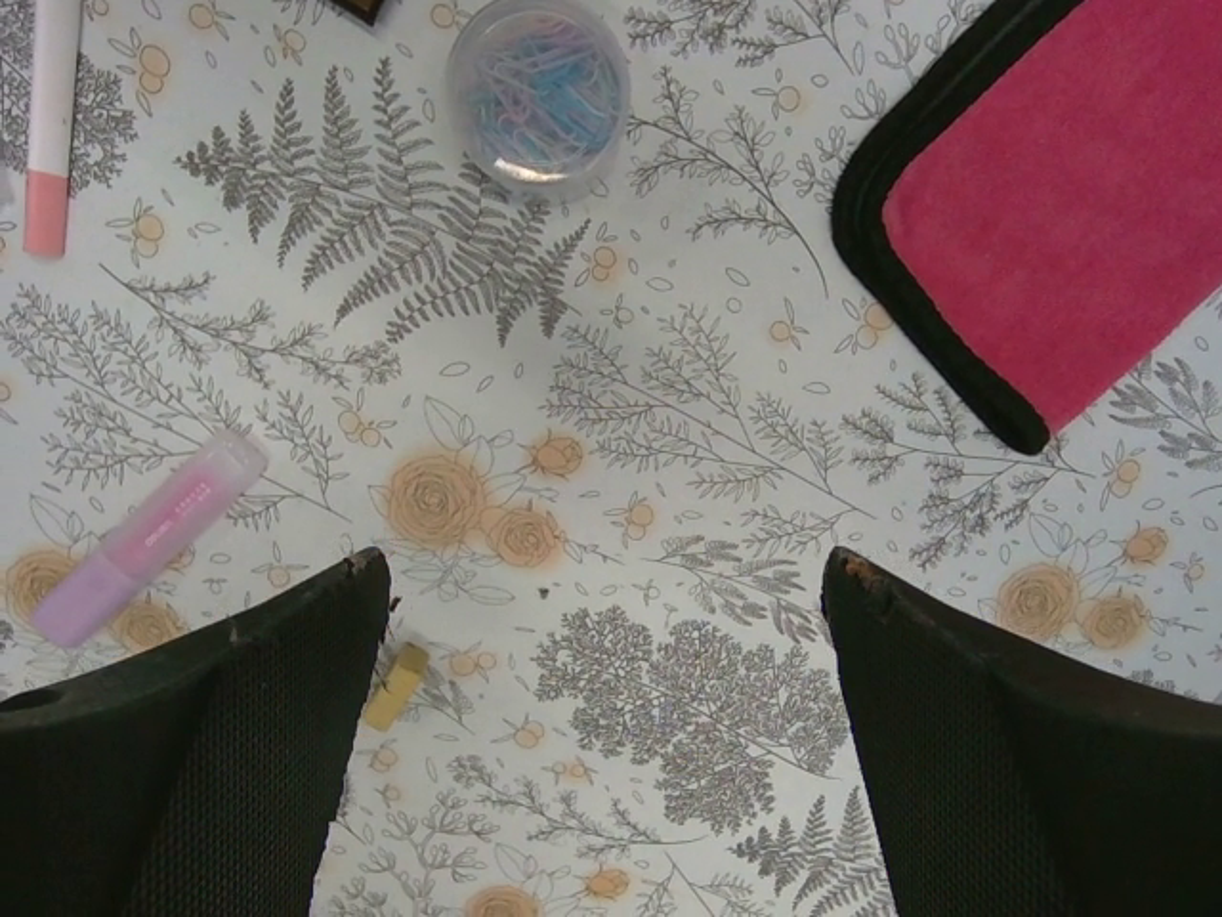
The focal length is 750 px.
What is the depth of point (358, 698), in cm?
13.1
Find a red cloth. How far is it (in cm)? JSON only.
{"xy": [1058, 220], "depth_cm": 30.1}
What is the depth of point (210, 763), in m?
0.083
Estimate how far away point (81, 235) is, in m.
0.289
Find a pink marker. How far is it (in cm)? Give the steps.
Location: (180, 511)
Endpoints: (46, 637), (251, 443)
Apparent size = sqrt((251 - 46)^2 + (637 - 443)^2) = 282 px
Actual size ≈ 11.8 cm
Distance from the camera = focal length * actual size / apparent size = 750 * 11.8 / 282 = 31.4 cm
